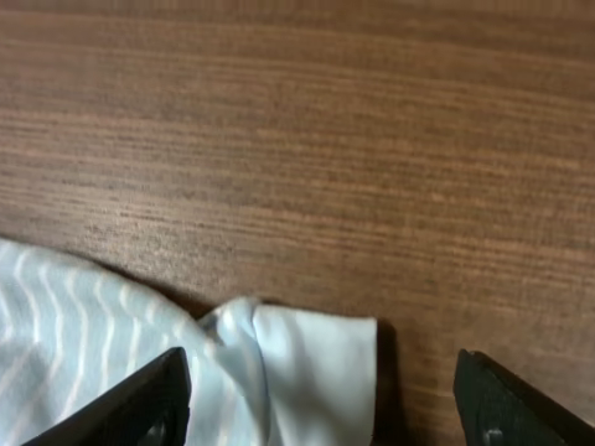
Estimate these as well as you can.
the cloth near 53,327 side relative to gripper (left/right): Left
camera range to the cloth near 53,327: 0.13 m
